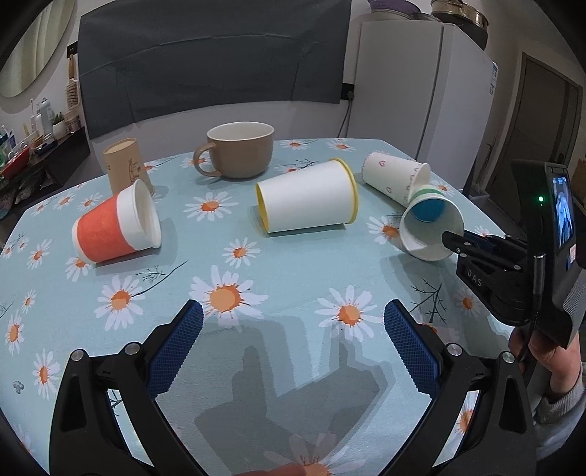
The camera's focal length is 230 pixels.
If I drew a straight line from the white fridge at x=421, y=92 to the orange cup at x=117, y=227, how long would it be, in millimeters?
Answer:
904 mm
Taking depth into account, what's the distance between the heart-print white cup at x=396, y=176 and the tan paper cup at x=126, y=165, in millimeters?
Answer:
352 mm
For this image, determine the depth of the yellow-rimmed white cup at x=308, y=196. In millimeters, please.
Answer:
209 mm
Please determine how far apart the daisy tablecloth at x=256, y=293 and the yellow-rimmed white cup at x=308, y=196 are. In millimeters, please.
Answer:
100 mm
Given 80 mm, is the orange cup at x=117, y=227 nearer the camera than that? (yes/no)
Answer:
no
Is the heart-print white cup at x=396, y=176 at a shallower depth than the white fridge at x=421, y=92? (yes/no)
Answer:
yes
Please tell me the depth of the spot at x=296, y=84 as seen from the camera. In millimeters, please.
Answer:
809 mm
